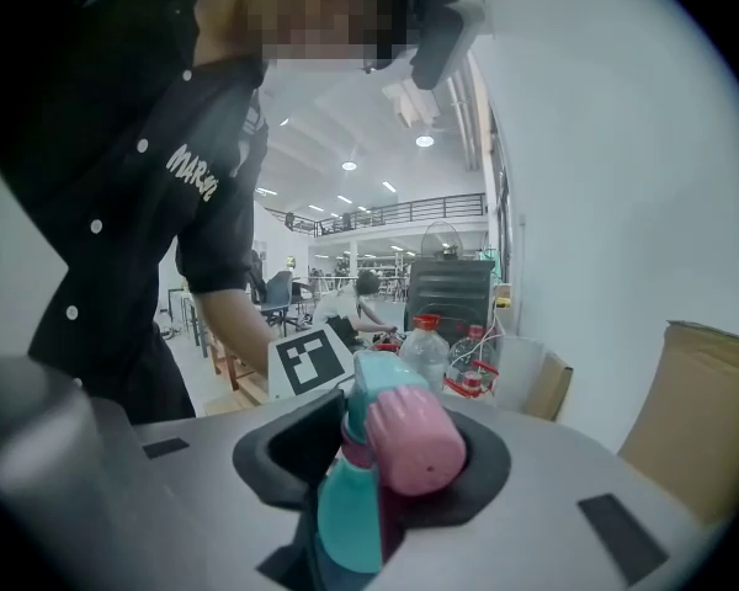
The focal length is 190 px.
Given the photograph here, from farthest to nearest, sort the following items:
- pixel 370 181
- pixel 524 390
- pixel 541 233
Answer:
pixel 370 181
pixel 541 233
pixel 524 390

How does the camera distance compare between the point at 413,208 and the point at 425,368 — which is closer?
the point at 425,368

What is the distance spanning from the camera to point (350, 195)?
6.716m

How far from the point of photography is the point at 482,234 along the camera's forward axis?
530.9cm

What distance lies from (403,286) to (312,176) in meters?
5.171

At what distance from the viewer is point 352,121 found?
161.37 inches

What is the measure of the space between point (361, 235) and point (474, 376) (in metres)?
7.032

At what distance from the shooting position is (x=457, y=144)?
4.499 m

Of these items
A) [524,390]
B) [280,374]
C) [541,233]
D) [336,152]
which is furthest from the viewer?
[336,152]

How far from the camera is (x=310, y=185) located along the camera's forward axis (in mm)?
6214

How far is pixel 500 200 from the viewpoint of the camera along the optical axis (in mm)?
3532

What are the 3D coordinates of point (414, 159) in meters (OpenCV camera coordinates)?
(1.514, -4.696, 5.465)

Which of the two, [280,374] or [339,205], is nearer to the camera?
[280,374]

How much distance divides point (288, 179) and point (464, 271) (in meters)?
7.236

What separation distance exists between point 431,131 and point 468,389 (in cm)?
642.7

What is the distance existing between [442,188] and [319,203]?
4688mm

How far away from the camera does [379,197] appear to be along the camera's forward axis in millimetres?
6833

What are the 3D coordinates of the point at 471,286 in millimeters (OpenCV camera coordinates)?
(581, -53, 982)

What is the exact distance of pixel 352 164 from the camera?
5.653 metres

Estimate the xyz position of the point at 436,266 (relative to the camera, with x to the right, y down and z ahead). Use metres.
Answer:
(0.408, -0.177, 1.084)

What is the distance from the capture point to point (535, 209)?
0.850 metres

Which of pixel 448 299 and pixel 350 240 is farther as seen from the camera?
pixel 350 240

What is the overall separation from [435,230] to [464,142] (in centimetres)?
296.1
